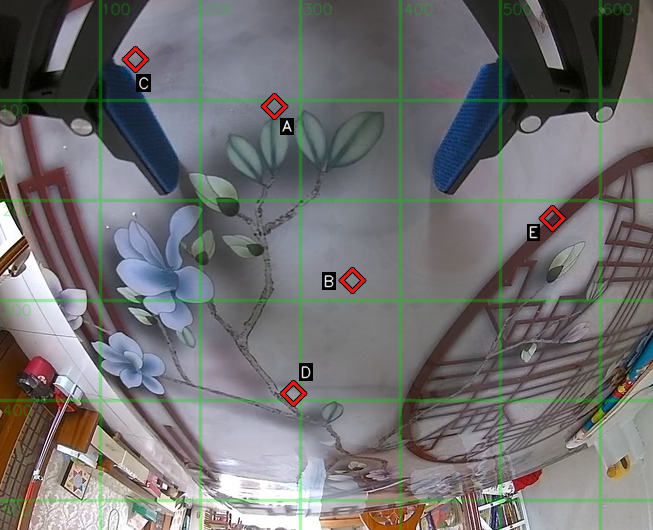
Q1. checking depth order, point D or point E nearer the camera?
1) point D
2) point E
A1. 2

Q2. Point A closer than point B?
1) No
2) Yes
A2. 2

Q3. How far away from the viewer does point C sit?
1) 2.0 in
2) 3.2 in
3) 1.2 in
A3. 2

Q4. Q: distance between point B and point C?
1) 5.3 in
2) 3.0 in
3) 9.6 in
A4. 1

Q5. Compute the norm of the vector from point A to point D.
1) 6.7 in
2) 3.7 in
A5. 1

